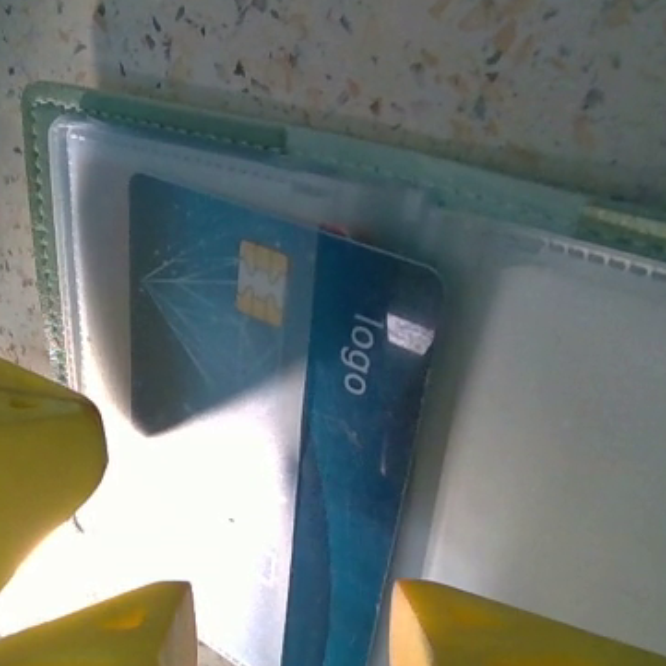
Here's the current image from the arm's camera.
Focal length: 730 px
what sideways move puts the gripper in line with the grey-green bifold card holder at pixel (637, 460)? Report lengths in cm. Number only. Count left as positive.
-3.8

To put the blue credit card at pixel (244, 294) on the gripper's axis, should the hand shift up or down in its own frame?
up

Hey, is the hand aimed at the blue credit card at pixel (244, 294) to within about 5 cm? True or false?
true

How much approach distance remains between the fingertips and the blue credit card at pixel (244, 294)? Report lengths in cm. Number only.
3.1

